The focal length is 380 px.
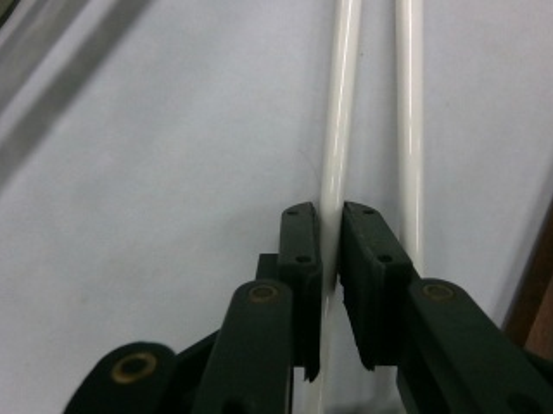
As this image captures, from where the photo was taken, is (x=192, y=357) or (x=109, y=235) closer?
(x=192, y=357)

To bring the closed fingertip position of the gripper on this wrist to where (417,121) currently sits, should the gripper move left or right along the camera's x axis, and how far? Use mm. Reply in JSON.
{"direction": "right", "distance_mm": 25}

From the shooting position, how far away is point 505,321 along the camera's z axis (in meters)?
0.111

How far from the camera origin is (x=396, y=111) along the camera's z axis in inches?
4.24

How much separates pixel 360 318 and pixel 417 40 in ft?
0.266

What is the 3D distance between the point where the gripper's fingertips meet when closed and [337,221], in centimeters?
1.7

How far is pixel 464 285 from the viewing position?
0.110m

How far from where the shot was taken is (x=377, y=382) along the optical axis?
0.366 feet

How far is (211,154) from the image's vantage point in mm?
108

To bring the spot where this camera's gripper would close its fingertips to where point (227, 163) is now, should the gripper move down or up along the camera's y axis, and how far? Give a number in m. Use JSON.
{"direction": "up", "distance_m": 0.020}

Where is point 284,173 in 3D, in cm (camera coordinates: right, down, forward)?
(0.2, -1.0, 10.8)

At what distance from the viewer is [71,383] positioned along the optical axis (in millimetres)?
111

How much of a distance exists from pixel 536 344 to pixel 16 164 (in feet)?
0.509

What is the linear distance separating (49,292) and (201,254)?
0.044 meters

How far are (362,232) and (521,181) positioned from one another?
63 mm

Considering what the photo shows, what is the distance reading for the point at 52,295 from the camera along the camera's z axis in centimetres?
11.0

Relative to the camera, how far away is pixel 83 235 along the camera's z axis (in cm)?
10.9

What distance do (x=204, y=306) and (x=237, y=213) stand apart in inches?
1.13

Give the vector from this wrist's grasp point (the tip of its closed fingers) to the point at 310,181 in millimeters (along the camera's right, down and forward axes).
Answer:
(-6, -15, -4)

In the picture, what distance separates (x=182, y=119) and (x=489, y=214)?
9.5 centimetres

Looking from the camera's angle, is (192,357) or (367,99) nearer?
(192,357)

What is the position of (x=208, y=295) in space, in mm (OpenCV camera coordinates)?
(-20, 26, 110)

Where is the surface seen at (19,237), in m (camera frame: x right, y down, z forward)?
(-0.072, 0.009, 0.109)

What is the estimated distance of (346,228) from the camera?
0.089 metres

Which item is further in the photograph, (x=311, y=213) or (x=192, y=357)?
(x=311, y=213)
